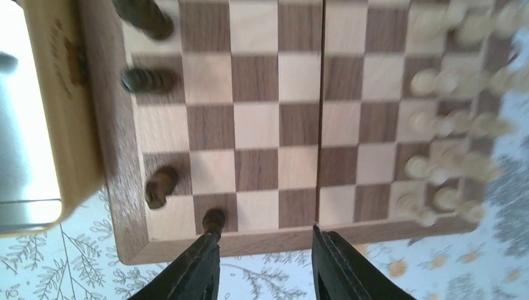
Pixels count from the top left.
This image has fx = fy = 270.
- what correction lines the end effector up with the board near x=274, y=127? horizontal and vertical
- 0.002m right; 0.009m up
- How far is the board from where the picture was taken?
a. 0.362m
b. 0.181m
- b
